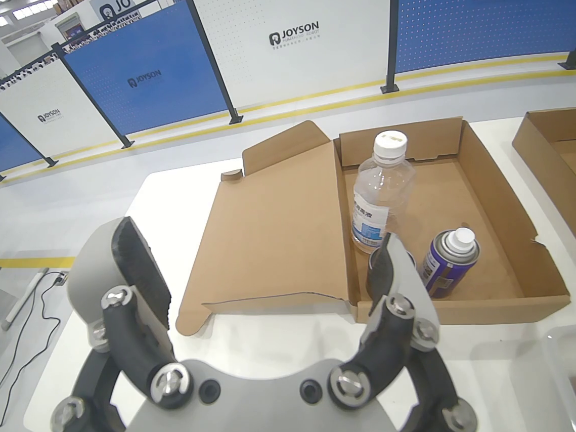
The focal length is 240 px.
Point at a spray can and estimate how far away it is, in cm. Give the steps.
Location: (454, 251)
Opposite edges: (430, 246), (464, 274)
Size in pixels = √((464 − 430)² + (274 − 246)²) = 44 px
Real size ≈ 4.4 cm
Distance from the camera = focal length × real size ÷ size in pixels = 240 × 4.4 ÷ 44 = 24.0 cm
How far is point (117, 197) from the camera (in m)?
2.185
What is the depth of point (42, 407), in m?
0.354
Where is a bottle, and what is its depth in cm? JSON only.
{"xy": [385, 179], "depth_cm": 25.3}
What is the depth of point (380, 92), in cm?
205.3
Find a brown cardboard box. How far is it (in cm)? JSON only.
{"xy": [277, 246], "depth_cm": 37.0}
